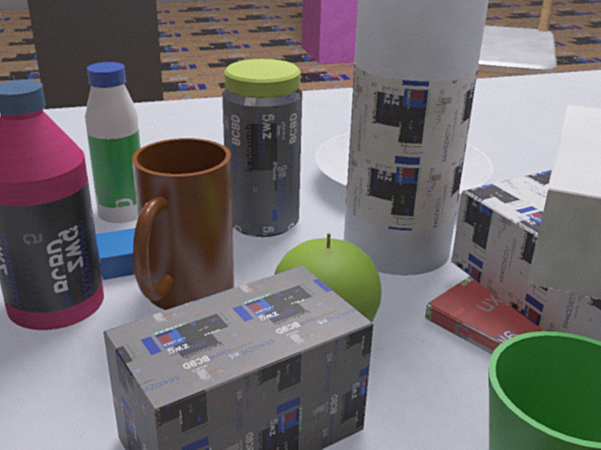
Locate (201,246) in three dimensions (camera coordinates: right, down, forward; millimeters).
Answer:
(-67, 14, 461)

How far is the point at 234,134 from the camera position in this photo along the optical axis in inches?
21.23

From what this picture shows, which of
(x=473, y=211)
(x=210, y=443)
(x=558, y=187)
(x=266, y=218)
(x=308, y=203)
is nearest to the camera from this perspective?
(x=210, y=443)

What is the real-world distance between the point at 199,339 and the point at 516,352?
0.520 ft

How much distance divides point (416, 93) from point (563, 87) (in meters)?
0.59

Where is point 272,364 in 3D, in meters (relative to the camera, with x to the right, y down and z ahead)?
(-0.013, 0.067, 0.325)

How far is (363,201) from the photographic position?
521mm

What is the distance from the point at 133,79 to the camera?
210.5cm

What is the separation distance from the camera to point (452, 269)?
0.55 meters

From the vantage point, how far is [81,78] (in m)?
2.06

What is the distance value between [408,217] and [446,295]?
0.211 ft

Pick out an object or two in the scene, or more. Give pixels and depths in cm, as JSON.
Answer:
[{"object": "box", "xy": [243, 369], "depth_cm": 32.0}, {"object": "bottle", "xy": [112, 142], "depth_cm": 56.2}, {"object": "mug", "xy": [183, 220], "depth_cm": 44.8}, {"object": "block", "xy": [115, 253], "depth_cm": 51.5}]

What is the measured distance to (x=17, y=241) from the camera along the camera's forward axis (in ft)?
1.40

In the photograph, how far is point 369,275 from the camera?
1.422 feet

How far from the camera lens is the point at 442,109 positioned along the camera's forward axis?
47.3 centimetres

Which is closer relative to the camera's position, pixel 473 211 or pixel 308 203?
pixel 473 211

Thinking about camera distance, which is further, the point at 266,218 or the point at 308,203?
the point at 308,203

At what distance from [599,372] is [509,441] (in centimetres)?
6.8
